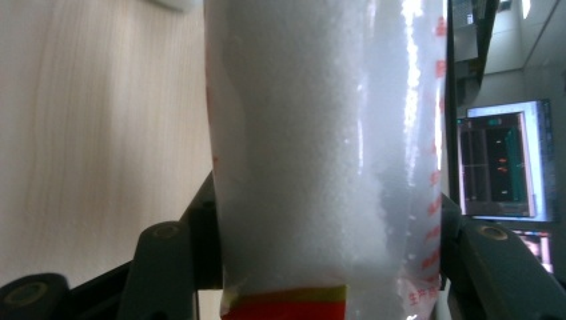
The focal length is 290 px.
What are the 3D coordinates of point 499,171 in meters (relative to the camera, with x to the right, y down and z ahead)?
(1.818, 0.096, 2.407)

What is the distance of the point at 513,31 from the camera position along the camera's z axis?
303.0 cm

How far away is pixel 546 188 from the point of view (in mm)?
2262

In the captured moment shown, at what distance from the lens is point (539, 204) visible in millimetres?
2239

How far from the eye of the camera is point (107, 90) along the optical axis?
6.26 inches

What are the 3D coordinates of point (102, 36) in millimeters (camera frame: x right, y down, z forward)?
(-99, -68, 158)

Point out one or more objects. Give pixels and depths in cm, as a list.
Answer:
- monitor [501, 160]: 242.1 cm
- bag [321, 152]: 6.0 cm

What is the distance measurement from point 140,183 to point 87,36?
8.4 centimetres

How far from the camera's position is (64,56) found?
0.142 metres

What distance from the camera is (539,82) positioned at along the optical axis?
2820 millimetres

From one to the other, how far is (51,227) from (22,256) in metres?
0.015

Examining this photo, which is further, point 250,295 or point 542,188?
point 542,188

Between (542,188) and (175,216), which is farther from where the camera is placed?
(542,188)

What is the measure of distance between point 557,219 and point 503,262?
2.965m

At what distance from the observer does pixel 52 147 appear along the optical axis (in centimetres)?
13.6

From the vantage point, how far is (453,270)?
0.234 feet

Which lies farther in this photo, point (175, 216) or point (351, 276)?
point (175, 216)

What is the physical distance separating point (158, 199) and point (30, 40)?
102 millimetres
